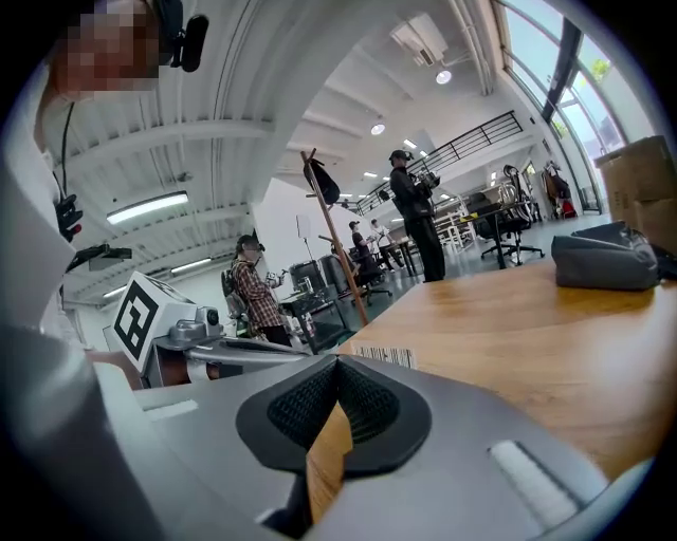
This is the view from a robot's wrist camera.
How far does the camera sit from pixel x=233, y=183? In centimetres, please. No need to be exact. 215 cm
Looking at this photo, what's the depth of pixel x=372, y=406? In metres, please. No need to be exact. 0.07 m
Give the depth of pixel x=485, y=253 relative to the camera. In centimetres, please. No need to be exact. 218 cm
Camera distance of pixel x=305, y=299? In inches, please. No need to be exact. 58 in
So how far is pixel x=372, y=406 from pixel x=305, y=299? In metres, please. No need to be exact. 1.45 m
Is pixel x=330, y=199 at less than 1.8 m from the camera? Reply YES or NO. YES
